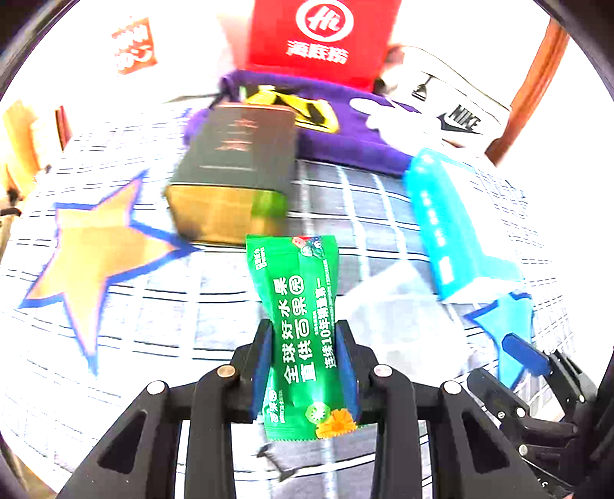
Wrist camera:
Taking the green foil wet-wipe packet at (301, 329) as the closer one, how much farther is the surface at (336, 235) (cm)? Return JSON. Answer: {"estimate_cm": 8}
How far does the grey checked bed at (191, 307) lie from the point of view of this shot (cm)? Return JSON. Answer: {"estimate_cm": 14}
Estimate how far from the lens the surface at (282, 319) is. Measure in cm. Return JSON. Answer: {"estimate_cm": 12}
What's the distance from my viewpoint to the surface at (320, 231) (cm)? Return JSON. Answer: {"estimate_cm": 19}
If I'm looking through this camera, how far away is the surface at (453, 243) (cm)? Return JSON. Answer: {"estimate_cm": 17}
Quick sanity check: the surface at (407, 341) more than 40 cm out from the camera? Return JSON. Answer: {"estimate": false}
